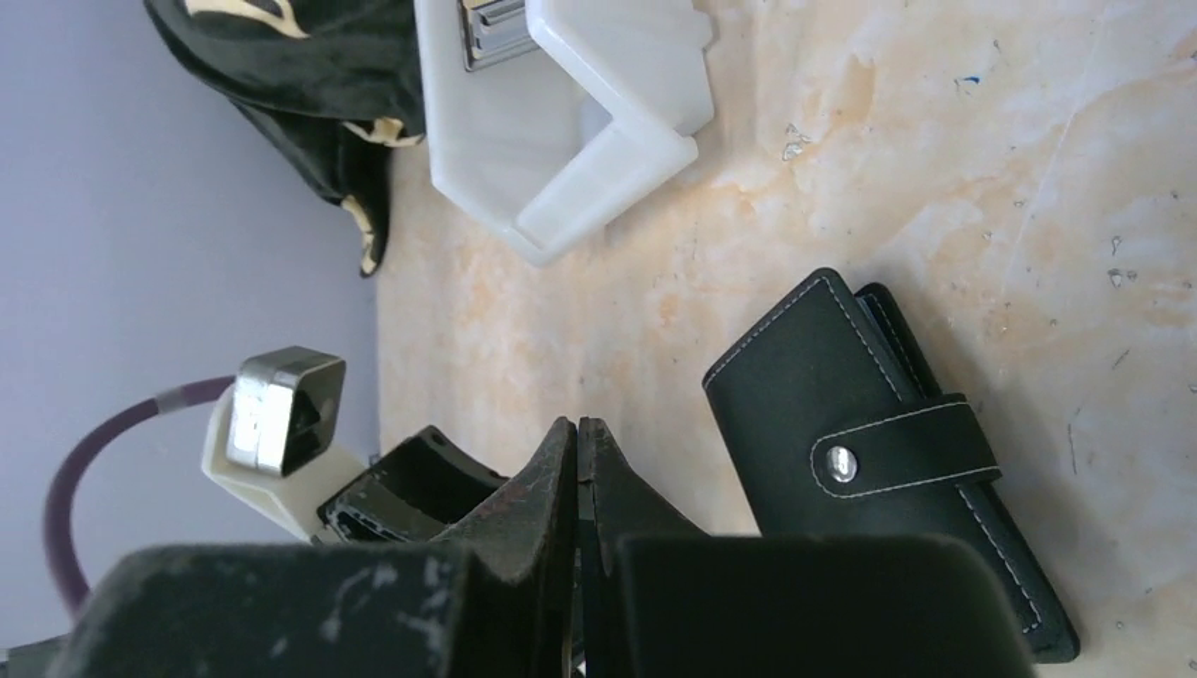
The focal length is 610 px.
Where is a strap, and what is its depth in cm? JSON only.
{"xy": [916, 448], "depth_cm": 15.2}
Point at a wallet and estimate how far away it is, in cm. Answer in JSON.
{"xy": [858, 448], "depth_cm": 16.2}
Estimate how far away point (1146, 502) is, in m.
0.129
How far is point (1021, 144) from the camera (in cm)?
14.7
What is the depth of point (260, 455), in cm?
22.5
